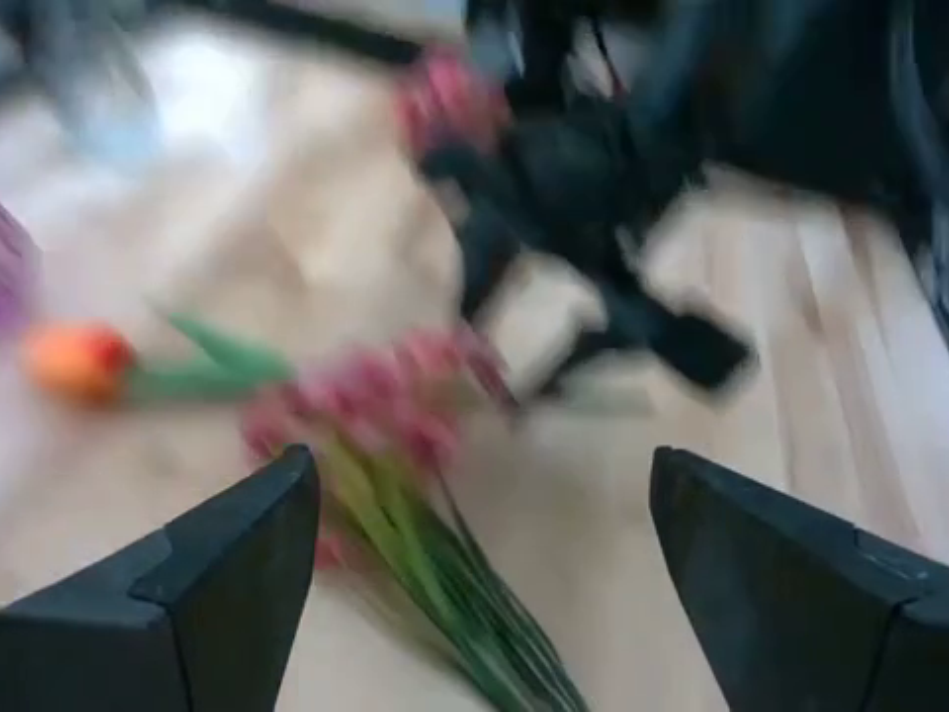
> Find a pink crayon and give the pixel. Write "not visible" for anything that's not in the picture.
not visible
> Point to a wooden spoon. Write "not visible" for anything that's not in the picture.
not visible
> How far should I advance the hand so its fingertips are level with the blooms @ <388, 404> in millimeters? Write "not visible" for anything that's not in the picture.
Roughly 142 millimeters
